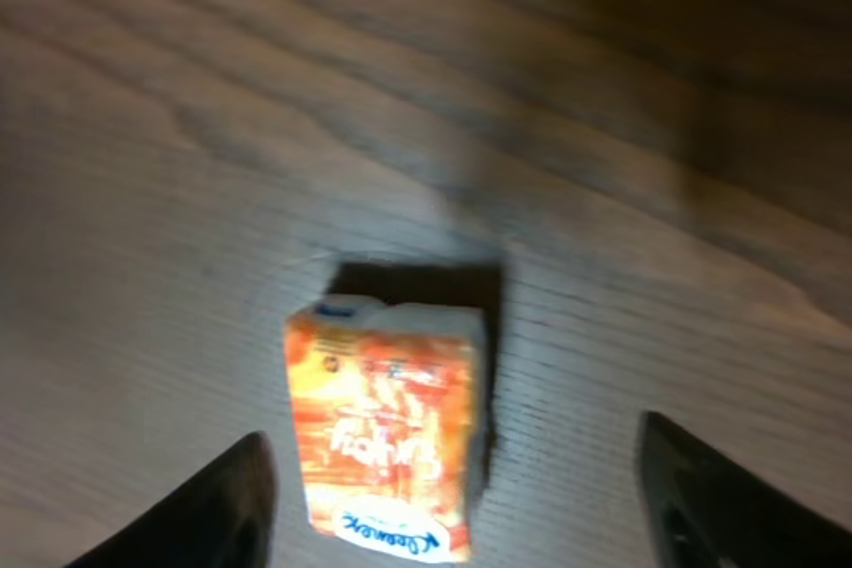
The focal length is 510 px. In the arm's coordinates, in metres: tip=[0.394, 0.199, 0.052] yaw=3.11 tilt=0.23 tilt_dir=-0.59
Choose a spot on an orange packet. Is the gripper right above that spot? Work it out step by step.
Orange packet: pixel (381, 360)
Spot straight below the gripper: (468, 384)
Gap right in the image: about -0.022 m
Gap up in the image: about 0.005 m
Image right, in the arm's axes = (cos(yaw), sin(yaw)) = (cos(3.11), sin(3.11)) = (-1.000, 0.032)
Image up, in the arm's axes = (-sin(yaw), cos(yaw)) = (-0.032, -1.000)
Move = gap right * image right + gap up * image up = -0.022 * (-1.000, 0.032) + 0.005 * (-0.032, -1.000) = (0.022, -0.006) m
New position = tip + move = (0.394, 0.199) + (0.022, -0.006) = (0.416, 0.193) m
Distance to move = sqrt(0.022^2 + (-0.006)^2) = 0.023 m
Lined up (within 0.02 m)? 0.023 >= 0.02, so no
